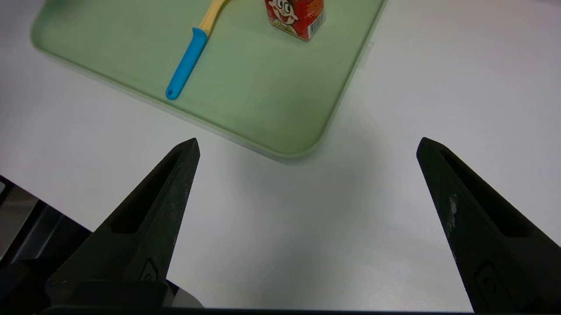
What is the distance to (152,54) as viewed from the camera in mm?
311

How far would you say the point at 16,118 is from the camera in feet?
1.07

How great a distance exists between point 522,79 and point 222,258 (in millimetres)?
302

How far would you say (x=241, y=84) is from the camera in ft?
0.93

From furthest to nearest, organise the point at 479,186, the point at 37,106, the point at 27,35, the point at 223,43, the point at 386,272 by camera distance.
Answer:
1. the point at 27,35
2. the point at 37,106
3. the point at 223,43
4. the point at 386,272
5. the point at 479,186

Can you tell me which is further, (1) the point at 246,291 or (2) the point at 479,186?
(1) the point at 246,291

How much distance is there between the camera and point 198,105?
28.6cm

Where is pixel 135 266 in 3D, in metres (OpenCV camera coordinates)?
(-0.036, 0.026, 0.069)

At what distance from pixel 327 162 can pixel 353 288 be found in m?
0.11

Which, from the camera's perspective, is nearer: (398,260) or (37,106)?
(398,260)

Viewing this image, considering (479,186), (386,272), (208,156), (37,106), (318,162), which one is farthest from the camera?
(37,106)

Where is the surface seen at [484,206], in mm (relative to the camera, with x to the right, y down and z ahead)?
(58, 14, 81)

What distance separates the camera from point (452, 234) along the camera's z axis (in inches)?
3.45

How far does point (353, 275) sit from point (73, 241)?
0.37m

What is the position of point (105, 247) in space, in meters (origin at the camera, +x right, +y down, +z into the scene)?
(-0.044, 0.022, 0.069)

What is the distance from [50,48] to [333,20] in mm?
337

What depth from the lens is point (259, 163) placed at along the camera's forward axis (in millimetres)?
264

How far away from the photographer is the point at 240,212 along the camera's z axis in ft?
0.84

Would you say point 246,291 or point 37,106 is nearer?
point 246,291

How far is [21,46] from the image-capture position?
35.2 cm

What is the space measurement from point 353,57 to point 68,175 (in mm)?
318

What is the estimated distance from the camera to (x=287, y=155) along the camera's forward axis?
25.5cm

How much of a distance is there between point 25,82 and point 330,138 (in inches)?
14.48
